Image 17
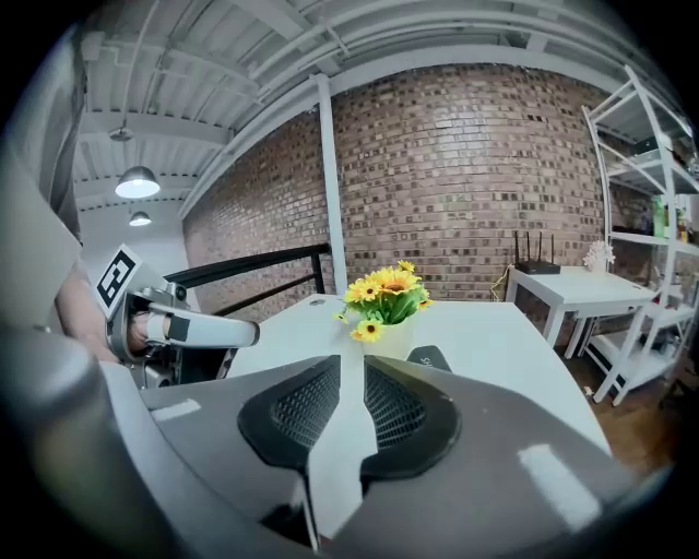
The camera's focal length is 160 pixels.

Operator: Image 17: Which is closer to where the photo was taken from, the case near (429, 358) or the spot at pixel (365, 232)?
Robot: The nearer one is the case near (429, 358).
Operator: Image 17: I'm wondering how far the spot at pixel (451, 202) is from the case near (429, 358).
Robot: About 107.0 cm, straight-line.
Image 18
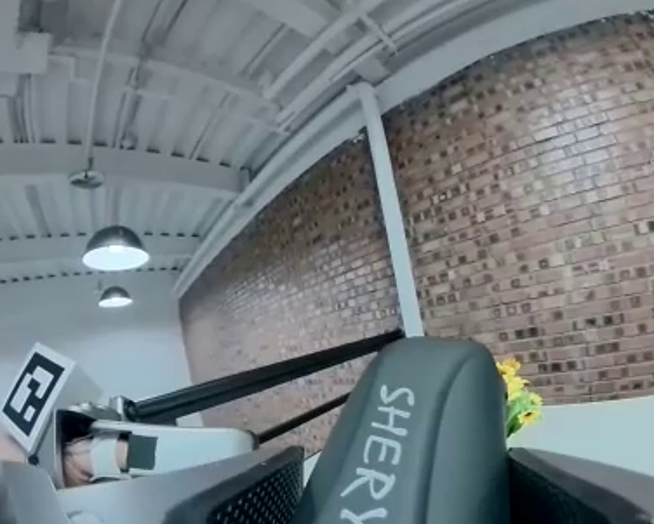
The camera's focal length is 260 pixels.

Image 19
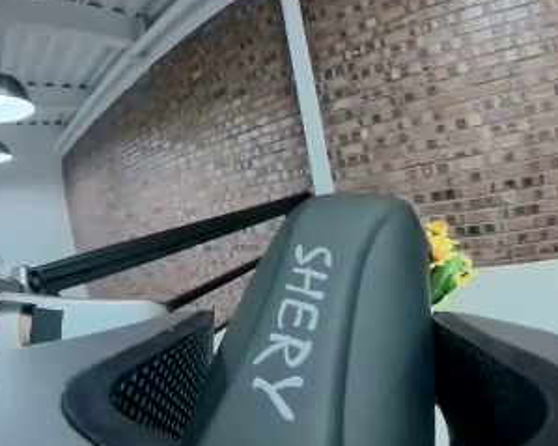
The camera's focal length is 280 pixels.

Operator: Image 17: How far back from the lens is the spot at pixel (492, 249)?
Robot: I'd estimate 87.2 cm.
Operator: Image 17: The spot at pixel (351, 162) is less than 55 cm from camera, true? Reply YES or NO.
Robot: NO
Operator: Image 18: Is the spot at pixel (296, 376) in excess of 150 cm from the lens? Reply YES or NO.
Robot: NO
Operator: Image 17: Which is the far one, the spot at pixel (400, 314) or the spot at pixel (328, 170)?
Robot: The spot at pixel (328, 170) lies farther out.
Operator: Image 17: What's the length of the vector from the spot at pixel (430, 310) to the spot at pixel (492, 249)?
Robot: Estimated: 83.3 cm.
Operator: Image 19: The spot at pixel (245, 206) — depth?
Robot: 186.9 cm or so.
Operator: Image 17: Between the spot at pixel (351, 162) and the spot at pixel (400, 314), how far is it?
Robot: 128.4 cm
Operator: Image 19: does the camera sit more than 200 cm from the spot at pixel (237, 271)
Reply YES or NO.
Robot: NO
